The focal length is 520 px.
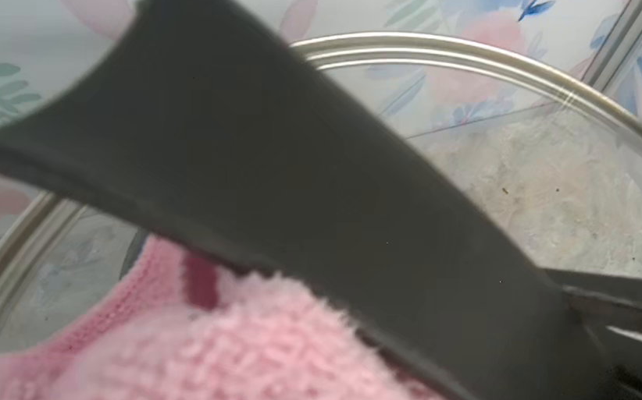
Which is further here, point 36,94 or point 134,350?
point 36,94

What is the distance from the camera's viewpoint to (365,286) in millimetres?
77

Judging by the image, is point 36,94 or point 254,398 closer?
point 254,398

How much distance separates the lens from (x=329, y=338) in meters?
0.07

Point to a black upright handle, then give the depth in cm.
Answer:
[296,197], 7.7 cm

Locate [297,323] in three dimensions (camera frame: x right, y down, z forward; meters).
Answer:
(-0.003, 0.015, 0.069)

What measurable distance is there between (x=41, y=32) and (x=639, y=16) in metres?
0.66

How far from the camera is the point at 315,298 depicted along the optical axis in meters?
0.07

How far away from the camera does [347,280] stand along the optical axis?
7.6cm

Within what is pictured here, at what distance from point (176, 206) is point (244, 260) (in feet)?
0.03

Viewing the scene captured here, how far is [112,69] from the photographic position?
7.8 centimetres

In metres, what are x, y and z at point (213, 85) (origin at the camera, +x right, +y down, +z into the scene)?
(-0.014, -0.014, 0.079)

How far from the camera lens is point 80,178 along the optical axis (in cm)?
7.0

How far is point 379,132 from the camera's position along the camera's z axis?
0.09 m

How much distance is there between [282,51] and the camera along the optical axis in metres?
0.08
